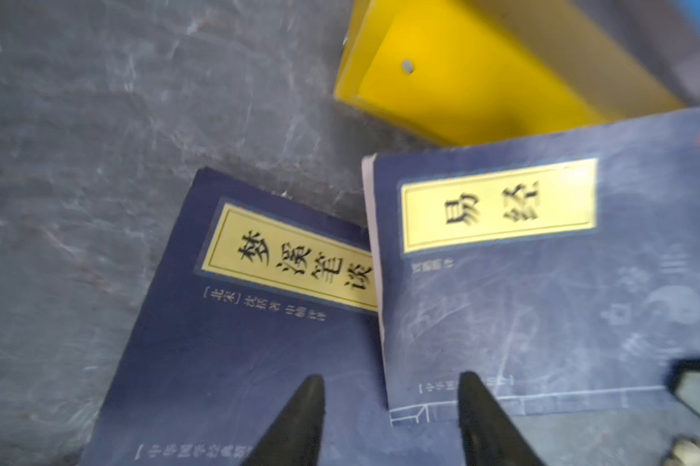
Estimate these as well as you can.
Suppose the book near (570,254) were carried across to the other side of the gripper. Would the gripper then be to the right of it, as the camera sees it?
yes
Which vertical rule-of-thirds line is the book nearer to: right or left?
right
